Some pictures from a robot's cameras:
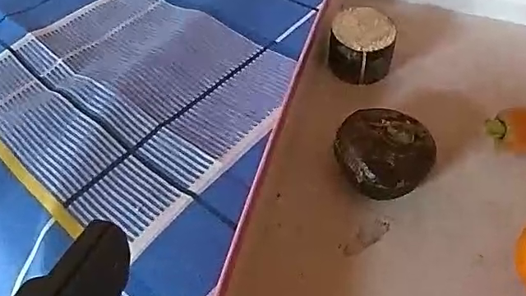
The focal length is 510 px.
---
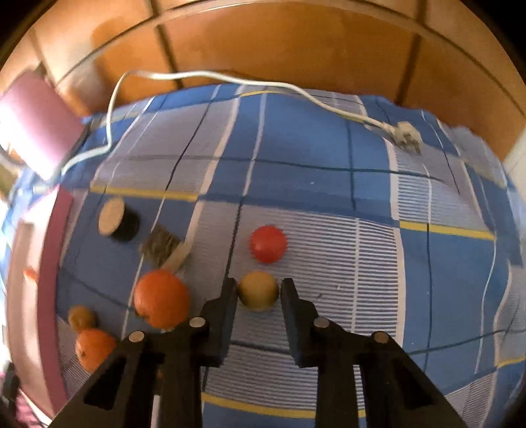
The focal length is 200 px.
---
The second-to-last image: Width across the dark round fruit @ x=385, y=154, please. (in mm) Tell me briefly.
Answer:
Looks like 42 mm.
